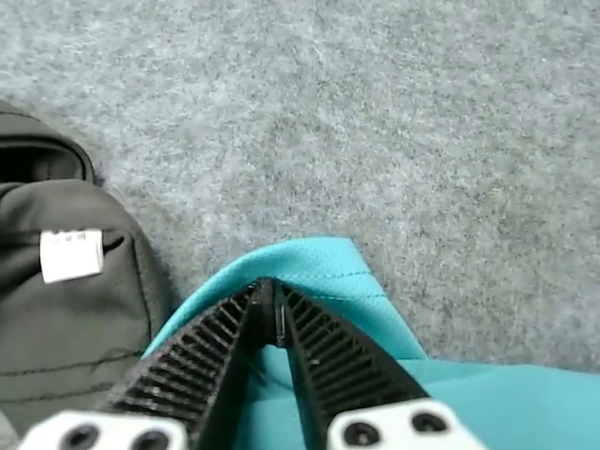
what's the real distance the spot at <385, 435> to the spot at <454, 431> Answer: Approximately 1.2cm.
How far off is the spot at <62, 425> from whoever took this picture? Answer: Approximately 7.2cm.
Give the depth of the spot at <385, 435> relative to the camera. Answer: That's 7.1cm.
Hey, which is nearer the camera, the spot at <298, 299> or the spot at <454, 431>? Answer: The nearer one is the spot at <454, 431>.
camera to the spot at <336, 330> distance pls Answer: It's 10.5cm away.
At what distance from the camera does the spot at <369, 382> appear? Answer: 8.7cm, roughly.
